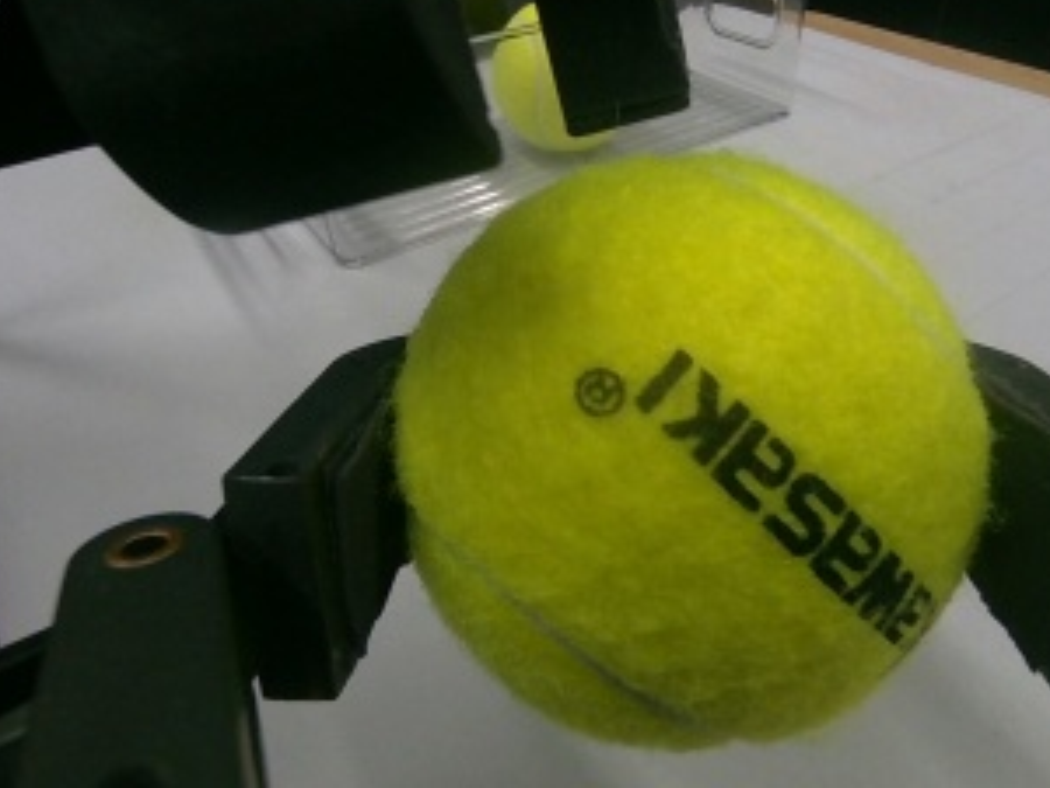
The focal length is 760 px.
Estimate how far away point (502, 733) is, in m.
0.151
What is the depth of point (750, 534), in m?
0.067
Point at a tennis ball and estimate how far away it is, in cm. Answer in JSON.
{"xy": [691, 429], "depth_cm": 6.6}
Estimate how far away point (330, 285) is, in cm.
28.0
